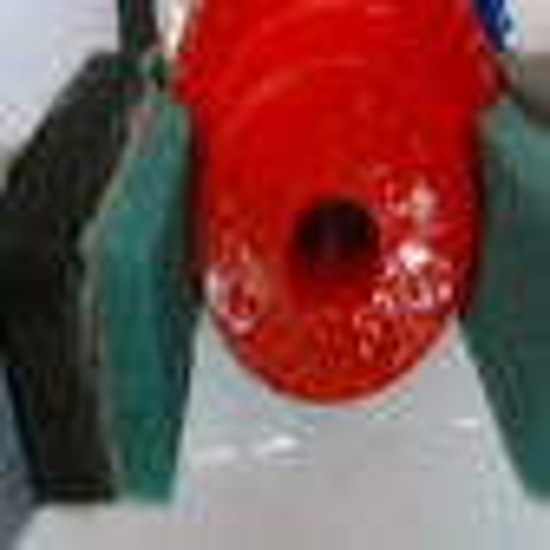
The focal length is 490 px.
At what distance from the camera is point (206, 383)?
31.2 cm

